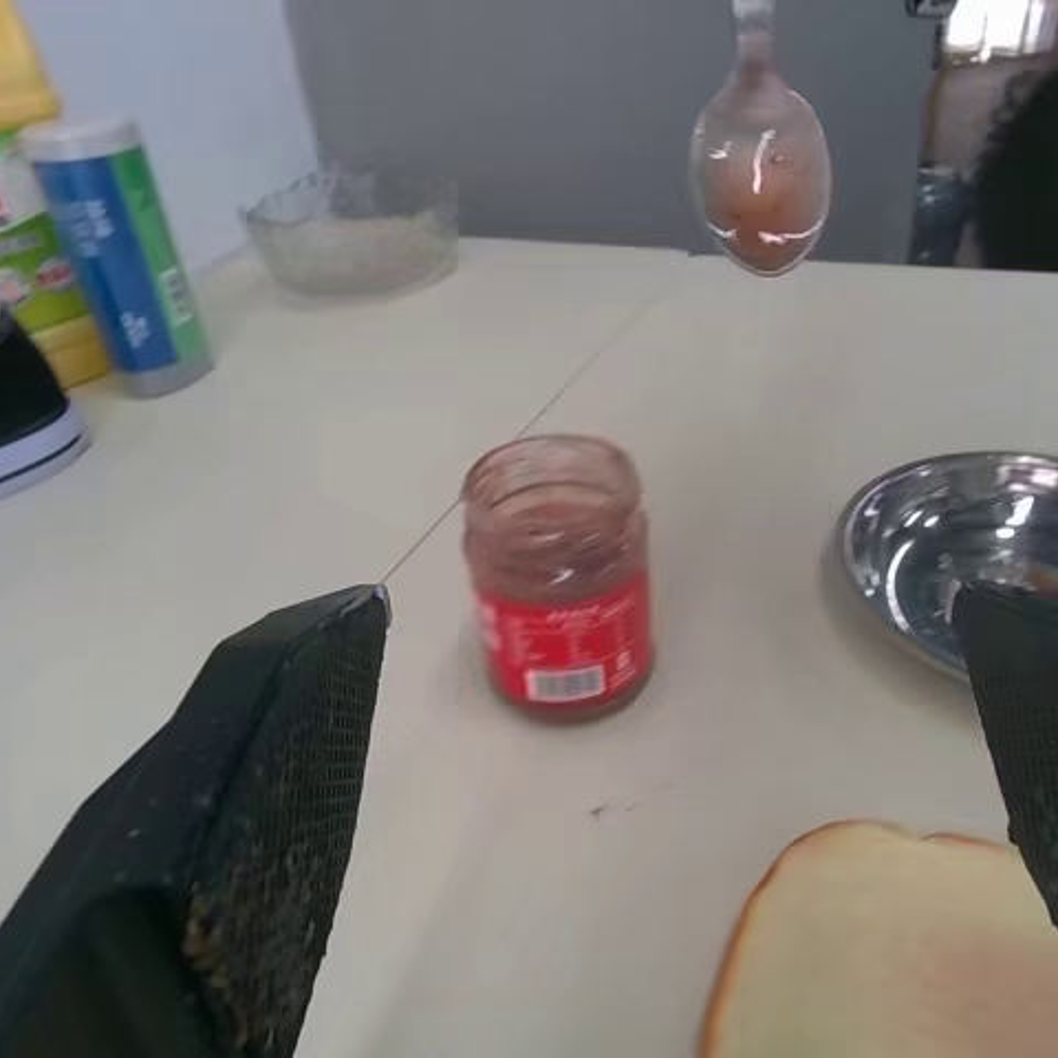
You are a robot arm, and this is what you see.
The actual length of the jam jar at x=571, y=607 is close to 3.5 inches.
